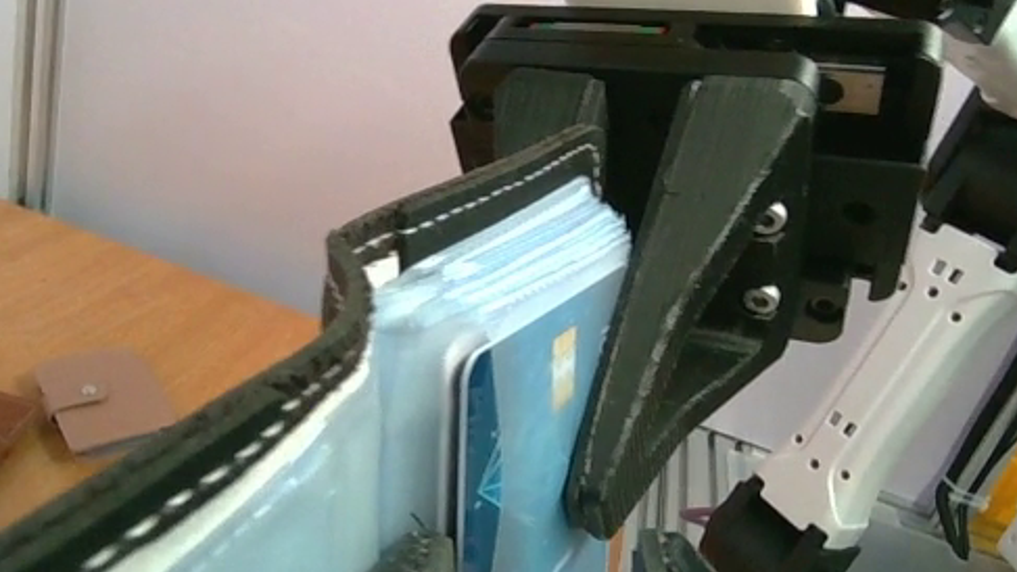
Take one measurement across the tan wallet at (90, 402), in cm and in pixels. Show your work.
True size ≈ 7.8 cm
Opposite edges: (50, 416), (156, 381)
Apparent size = √((156 − 50)² + (416 − 381)²) = 112 px
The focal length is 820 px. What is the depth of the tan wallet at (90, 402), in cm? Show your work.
Depth = focal length × true size / apparent size = 820 × 7.8 / 112 = 57.1 cm
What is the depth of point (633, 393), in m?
0.126
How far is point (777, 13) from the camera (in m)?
0.165
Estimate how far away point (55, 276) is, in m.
0.743
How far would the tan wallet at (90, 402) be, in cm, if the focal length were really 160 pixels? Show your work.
Depth = focal length × true size / apparent size = 160 × 7.8 / 112 = 11.1 cm
